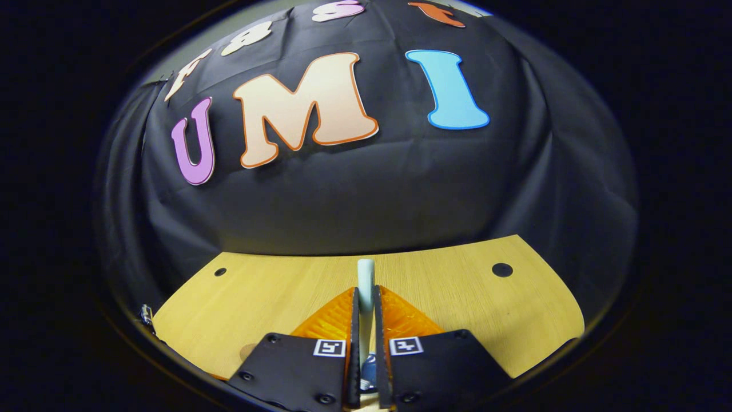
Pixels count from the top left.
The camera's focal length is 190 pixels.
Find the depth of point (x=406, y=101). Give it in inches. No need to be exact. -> 14 in.
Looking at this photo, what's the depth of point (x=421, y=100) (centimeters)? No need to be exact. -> 35 cm.
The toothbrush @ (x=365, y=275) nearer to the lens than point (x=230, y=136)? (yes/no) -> Yes.
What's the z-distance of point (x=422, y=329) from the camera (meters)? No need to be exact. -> 0.08 m.
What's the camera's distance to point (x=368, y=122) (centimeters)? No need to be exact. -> 38 cm.
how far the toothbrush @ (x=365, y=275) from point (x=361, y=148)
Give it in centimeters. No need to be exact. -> 35 cm.
